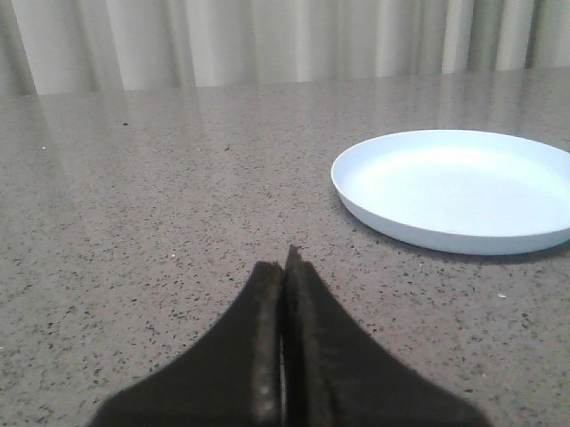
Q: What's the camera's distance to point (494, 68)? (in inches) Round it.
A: 29 in
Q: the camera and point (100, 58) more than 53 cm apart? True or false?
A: true
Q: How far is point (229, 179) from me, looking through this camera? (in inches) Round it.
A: 15 in
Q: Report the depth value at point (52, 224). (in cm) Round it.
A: 33 cm
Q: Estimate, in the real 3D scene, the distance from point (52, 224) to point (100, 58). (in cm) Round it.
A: 51 cm
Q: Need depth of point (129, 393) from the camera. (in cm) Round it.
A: 6 cm
